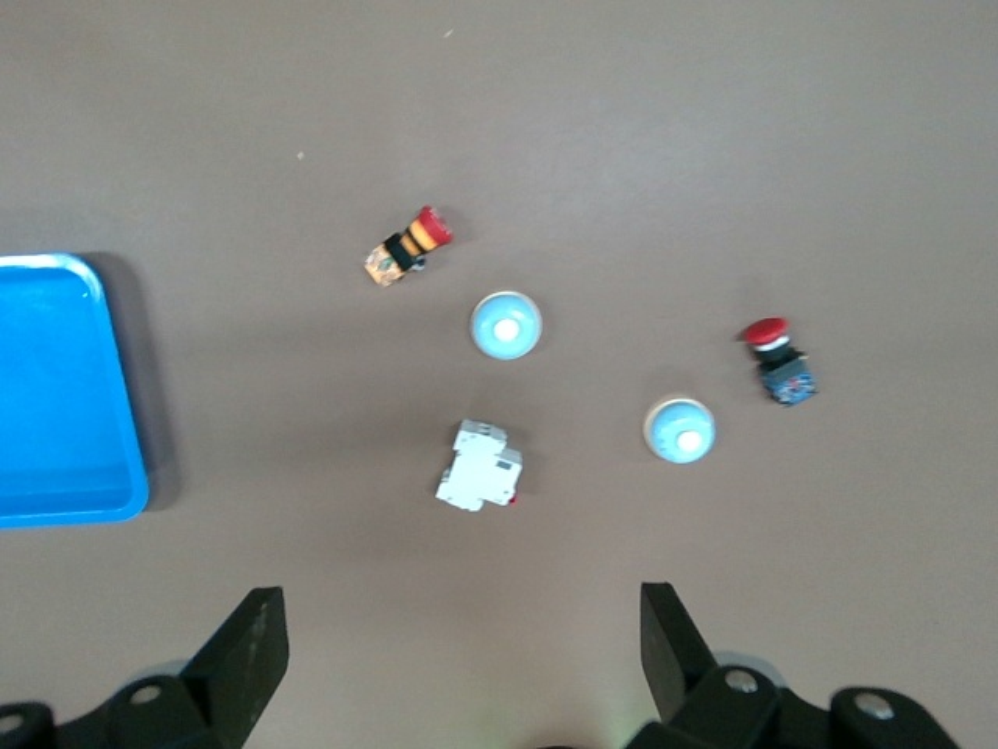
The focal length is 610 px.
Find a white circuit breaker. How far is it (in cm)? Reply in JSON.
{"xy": [484, 475], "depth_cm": 56.9}
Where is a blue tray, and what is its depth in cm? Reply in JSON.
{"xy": [70, 459], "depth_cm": 61.5}
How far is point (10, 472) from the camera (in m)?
0.619
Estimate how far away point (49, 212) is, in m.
0.556
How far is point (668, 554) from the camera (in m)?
0.625
